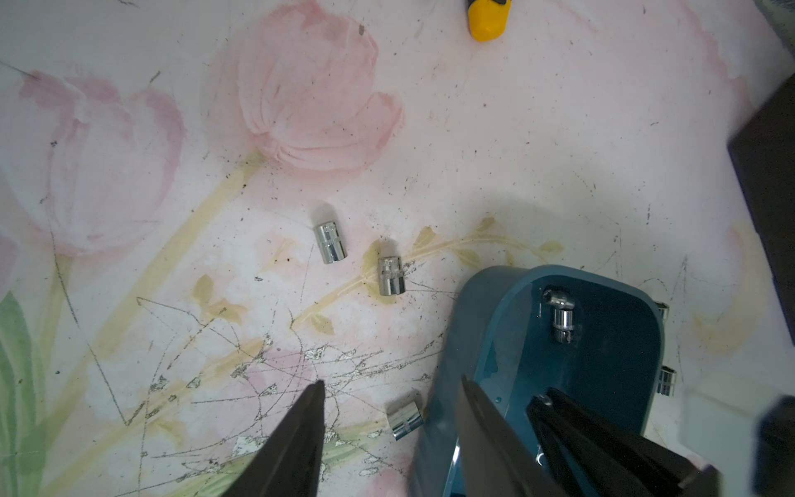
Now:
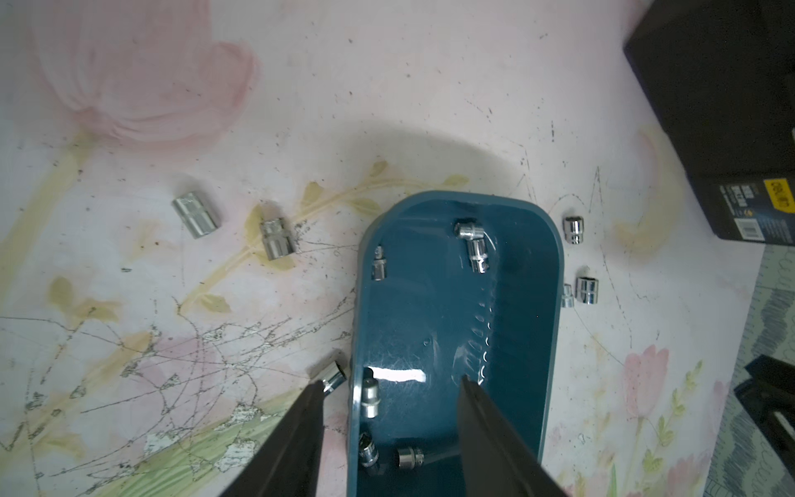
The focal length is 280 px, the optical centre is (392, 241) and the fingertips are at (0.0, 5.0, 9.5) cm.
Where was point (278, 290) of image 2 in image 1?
[377, 322]
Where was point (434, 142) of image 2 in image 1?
[538, 207]
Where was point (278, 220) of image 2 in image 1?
[396, 259]
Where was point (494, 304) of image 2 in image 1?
[569, 375]
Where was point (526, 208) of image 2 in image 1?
[636, 295]
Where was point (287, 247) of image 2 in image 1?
[400, 287]
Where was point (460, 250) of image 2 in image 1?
[544, 315]
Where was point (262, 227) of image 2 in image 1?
[381, 263]
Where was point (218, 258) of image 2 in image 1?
[335, 282]
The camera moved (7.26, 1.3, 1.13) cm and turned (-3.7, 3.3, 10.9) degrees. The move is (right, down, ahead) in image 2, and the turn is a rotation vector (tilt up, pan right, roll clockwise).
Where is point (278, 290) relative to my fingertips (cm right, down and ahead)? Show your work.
Match in image 1: (377, 322)
Lens distortion: small
Corrected for the turn = (377, 322) rotated by (3.7, -3.3, -10.9) degrees = (375, 306)
Shift in x = 375 - 278 = 97 px
Pixels from centre = 375 - 392 = -17 px
Depth = (focal length * move right - pixels from centre * move ahead) / shift = (280 * 7.26 - (-17) * 1.13) / 97 = (2032.8 - (-19.21)) / 97 = 2052.01 / 97 = 21.2 cm
Right of the camera: about -8.6 cm
Down from the camera: about 3.4 cm
Offset = (right, down, depth) - fingertips = (-8.6, 3.4, 21.2) - (0.0, 5.0, 9.5) = (-8.6, -1.6, 11.7) cm
Between the fingers? no
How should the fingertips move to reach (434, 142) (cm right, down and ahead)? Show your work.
Match in image 1: (538, 207)
Lens distortion: small
Corrected for the turn = (538, 207) rotated by (3.7, -3.3, -10.9) degrees = (509, 165)
Shift in x = 509 - 434 = 75 px
Pixels from centre = 509 - 392 = 117 px
Depth = (focal length * move right - pixels from centre * move ahead) / shift = (280 * 7.26 - 117 * 1.13) / 75 = (2032.8 - 132.21) / 75 = 1900.59 / 75 = 25.3 cm
Right of the camera: about 3.8 cm
Down from the camera: about -8.4 cm
Offset = (right, down, depth) - fingertips = (3.8, -8.4, 25.3) - (0.0, 5.0, 9.5) = (3.8, -13.4, 15.8) cm
Between the fingers? no
